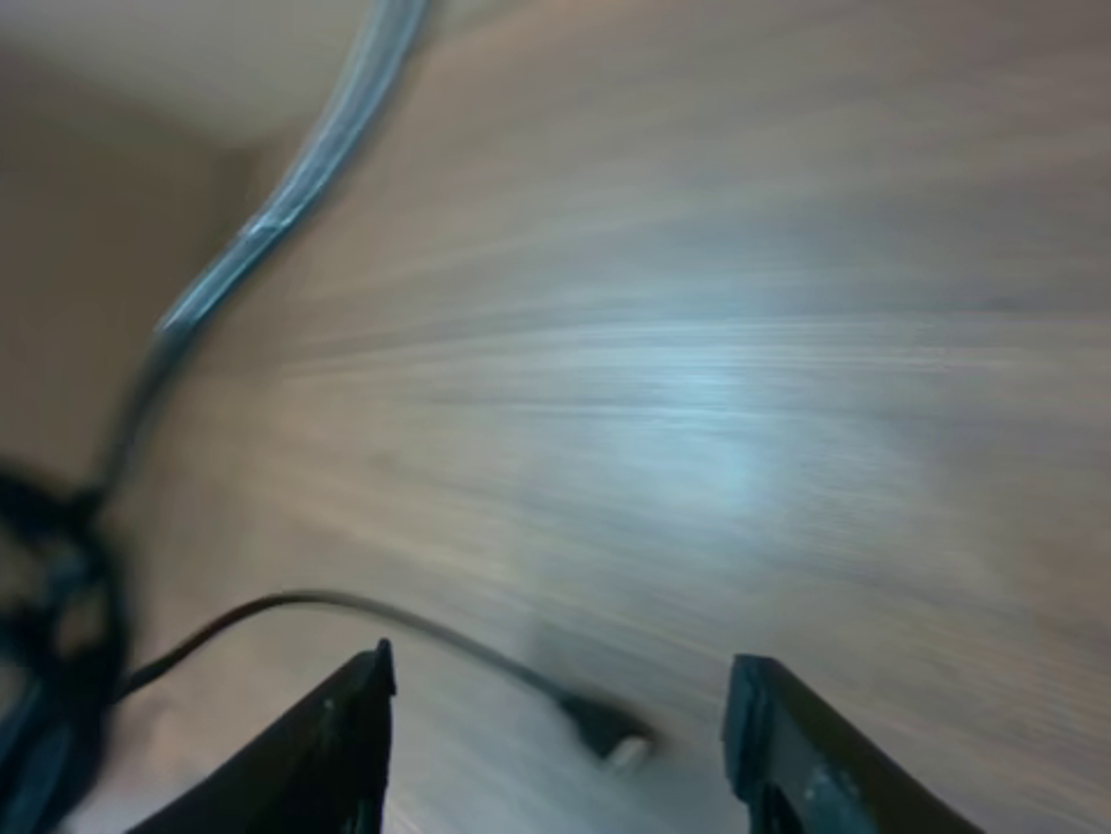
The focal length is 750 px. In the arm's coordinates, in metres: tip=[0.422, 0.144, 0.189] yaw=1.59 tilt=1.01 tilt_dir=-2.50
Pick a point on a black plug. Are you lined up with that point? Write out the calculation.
Black plug: pixel (616, 737)
Going straight down, the gripper lands at: (1004, 683)
Error right in the picture ≈ -0.159 m
Error up in the picture ≈ -0.024 m
Picture right, in the arm's axes = (cos(yaw), sin(yaw)) = (cos(1.59), sin(1.59)) = (-0.019, 1.000)
Picture up, in the arm's axes = (-sin(yaw), cos(yaw)) = (-1.000, -0.019)
Move = error right × picture right + error up × picture up = -0.159 × (-0.019, 1.000) + (-0.024) × (-1.000, -0.019) = (0.027, -0.159) m
New position = tip + move = (0.422, 0.144) + (0.027, -0.159) = (0.449, -0.015) m
Distance to move = √(0.027² + (-0.159)²) = 0.161 m
Lined up (within 0.02 m)? 0.161 ≥ 0.02, so no
